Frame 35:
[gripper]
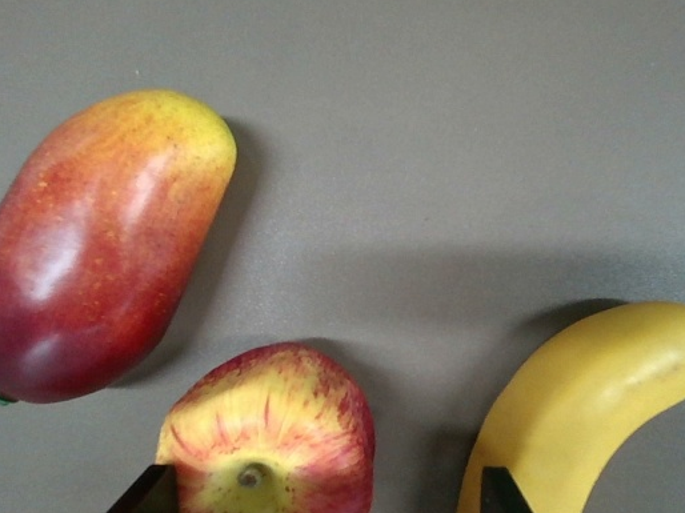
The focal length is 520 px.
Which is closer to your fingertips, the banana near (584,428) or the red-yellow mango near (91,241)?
banana

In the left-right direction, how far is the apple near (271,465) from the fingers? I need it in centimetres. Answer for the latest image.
left: 1.5

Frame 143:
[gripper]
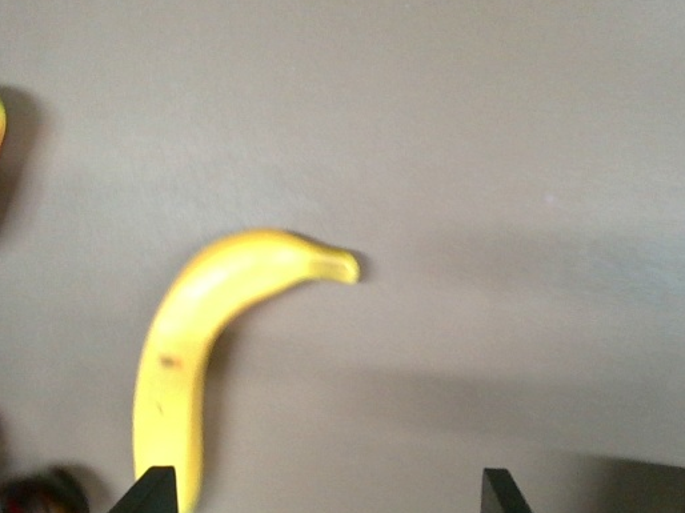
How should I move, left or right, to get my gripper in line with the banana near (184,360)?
left

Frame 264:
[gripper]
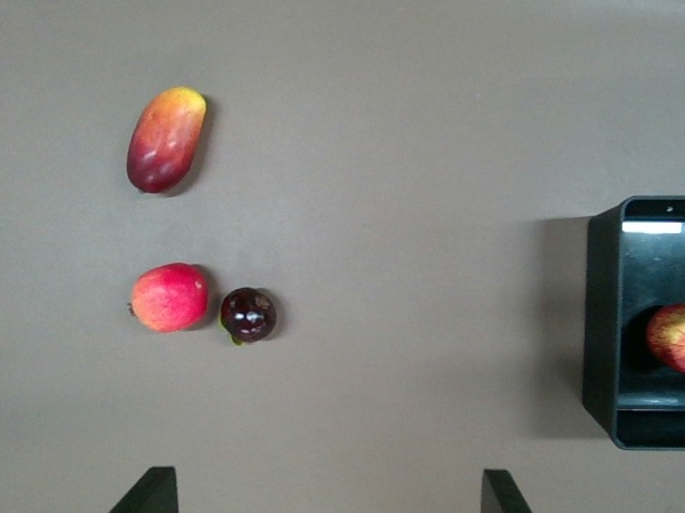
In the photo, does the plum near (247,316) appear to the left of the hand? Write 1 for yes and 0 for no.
1

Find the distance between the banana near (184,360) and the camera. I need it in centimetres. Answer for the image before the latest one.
27.1

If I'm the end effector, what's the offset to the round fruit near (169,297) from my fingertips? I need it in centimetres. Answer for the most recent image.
left: 19.1; up: 3.2; forward: 37.9

